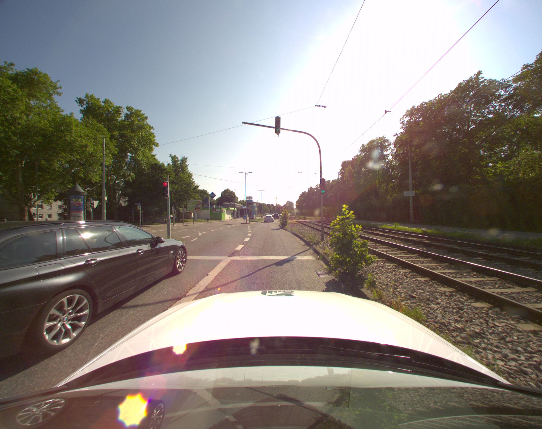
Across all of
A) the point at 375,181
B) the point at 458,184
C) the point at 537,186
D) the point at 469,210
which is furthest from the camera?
the point at 375,181

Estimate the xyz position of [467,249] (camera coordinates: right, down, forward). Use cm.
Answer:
(778, 146, 821)

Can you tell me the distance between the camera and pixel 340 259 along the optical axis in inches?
201

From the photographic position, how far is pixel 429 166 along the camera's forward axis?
1878 centimetres

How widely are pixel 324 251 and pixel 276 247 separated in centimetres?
276

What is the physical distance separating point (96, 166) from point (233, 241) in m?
29.7

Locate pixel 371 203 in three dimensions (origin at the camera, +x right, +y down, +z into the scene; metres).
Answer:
(14.73, -1.54, 30.90)

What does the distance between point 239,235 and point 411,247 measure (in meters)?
10.6

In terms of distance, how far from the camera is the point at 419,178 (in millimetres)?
22555

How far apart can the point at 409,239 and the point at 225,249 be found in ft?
29.8

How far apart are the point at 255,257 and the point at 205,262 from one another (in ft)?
5.54

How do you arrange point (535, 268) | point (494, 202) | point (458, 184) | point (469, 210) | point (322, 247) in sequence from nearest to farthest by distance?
point (535, 268), point (322, 247), point (494, 202), point (469, 210), point (458, 184)

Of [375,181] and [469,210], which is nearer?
[469,210]

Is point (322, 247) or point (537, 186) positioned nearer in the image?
point (322, 247)

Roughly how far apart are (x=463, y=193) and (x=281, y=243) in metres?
15.0

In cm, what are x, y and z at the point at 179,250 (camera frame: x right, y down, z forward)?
(-253, 98, 539)

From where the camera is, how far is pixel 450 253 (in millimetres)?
7529

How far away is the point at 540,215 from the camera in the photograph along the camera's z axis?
11.0 meters

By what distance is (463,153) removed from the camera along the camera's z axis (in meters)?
16.2

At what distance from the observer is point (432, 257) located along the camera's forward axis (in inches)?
258

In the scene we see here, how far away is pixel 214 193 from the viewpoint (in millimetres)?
57038

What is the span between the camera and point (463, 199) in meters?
15.4

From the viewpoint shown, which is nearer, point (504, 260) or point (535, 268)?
point (535, 268)
